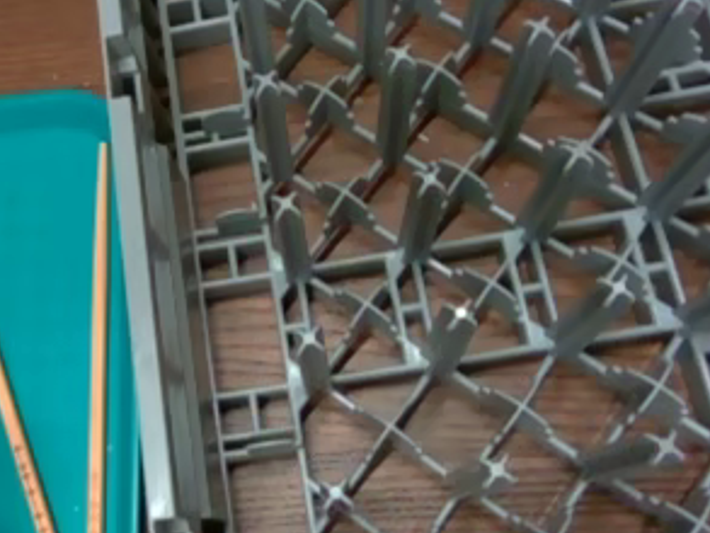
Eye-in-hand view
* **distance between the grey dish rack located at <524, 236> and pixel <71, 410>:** 8.7 in
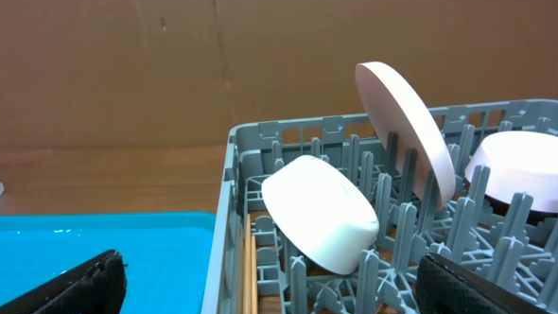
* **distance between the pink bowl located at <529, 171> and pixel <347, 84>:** 12.8 in
